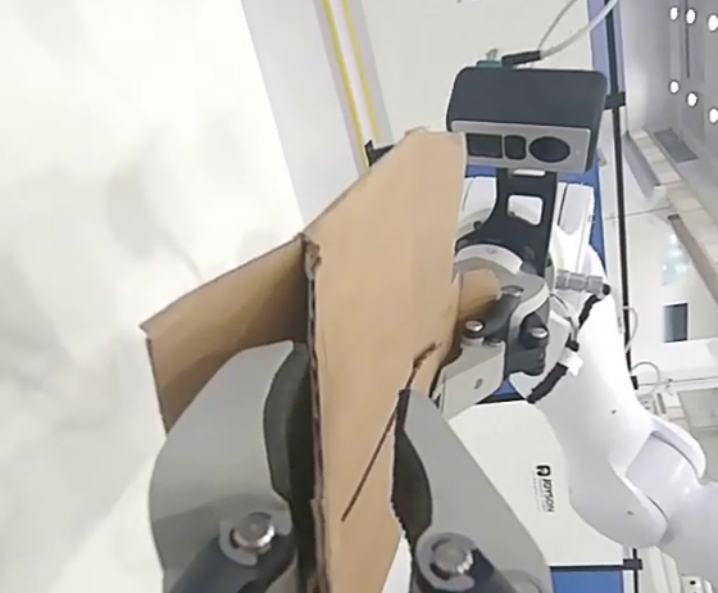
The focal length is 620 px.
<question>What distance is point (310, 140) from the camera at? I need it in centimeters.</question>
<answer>255.0 cm or so.</answer>
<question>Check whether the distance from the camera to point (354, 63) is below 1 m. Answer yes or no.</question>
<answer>No.</answer>
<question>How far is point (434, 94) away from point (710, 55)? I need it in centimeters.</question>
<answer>roughly 521.0 cm</answer>
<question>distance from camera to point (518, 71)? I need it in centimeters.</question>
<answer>I'd say 28.7 cm.</answer>
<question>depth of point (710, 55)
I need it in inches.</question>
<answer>Maybe 264.3 in.</answer>
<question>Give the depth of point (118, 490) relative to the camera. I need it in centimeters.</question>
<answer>Somewhere near 34.0 cm.</answer>
